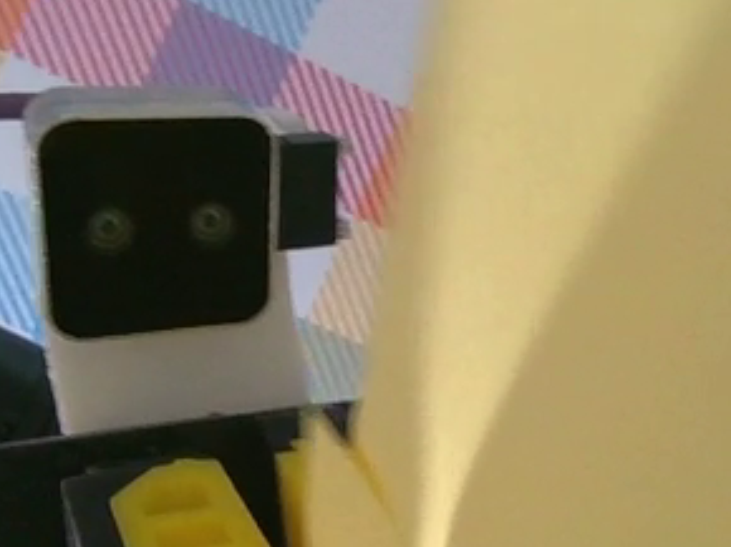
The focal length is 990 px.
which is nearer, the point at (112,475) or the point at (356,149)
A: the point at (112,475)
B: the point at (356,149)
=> A
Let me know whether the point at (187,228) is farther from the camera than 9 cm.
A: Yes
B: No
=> A
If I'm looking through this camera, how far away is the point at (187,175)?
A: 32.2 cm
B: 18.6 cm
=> B
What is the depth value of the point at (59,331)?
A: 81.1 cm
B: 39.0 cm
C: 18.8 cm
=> C
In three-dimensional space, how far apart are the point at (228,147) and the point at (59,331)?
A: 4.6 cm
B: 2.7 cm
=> A
